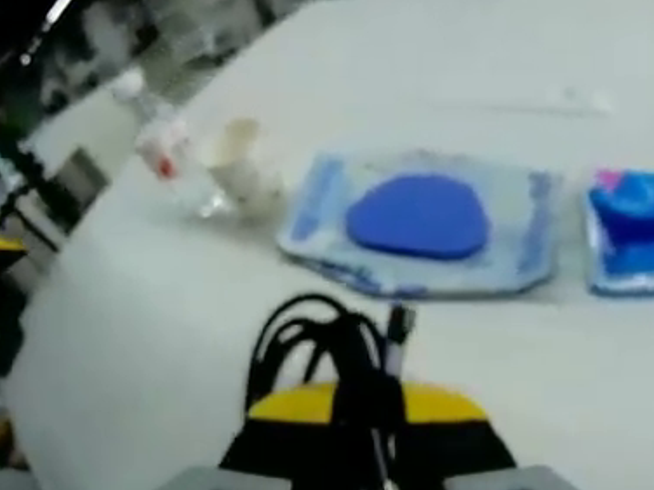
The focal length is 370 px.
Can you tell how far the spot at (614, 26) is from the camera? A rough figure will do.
approximately 346 mm
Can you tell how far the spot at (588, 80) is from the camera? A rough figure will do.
approximately 300 mm
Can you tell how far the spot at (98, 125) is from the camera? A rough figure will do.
approximately 1662 mm
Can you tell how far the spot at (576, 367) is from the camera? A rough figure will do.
approximately 166 mm
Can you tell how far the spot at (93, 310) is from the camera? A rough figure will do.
approximately 382 mm
